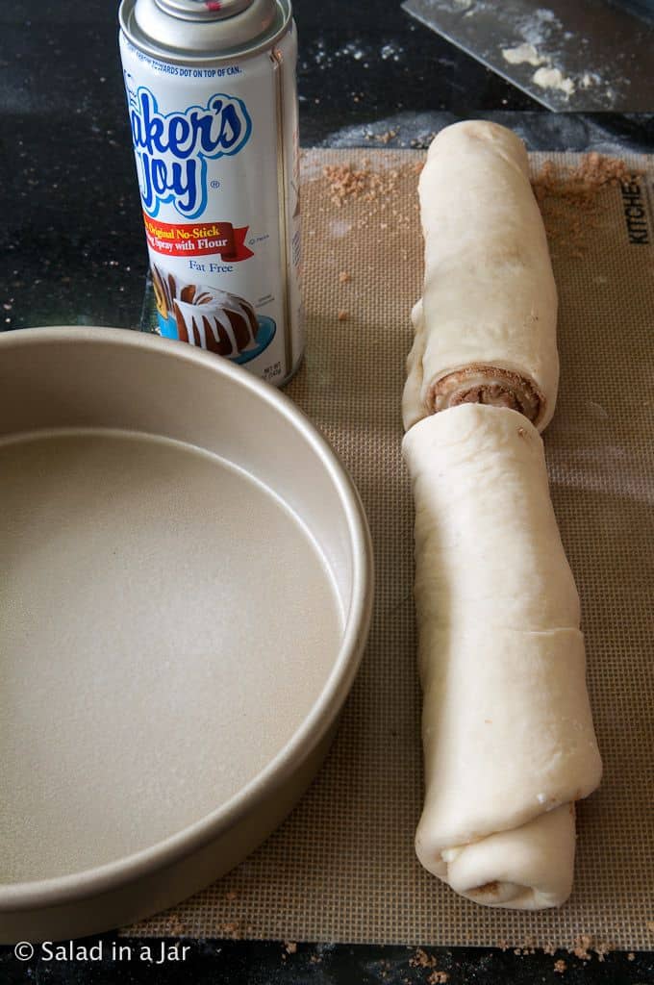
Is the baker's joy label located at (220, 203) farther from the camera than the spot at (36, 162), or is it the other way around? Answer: The spot at (36, 162).
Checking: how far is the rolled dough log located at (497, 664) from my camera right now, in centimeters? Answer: 54.6 centimetres from the camera.
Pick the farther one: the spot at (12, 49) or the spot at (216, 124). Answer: The spot at (12, 49), I'd say.
